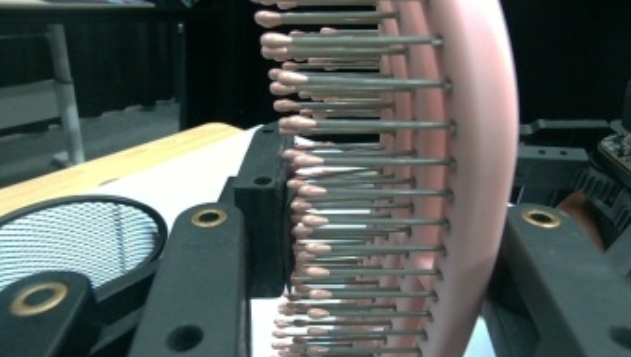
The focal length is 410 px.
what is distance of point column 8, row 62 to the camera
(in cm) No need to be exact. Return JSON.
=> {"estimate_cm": 160}
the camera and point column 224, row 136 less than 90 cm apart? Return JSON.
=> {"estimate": true}
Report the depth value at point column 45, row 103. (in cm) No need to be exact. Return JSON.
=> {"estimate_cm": 160}
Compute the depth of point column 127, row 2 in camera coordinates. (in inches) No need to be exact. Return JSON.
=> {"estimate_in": 50}
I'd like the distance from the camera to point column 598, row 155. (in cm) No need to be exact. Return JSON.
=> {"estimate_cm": 20}
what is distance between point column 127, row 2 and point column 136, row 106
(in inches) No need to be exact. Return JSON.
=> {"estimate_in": 49}
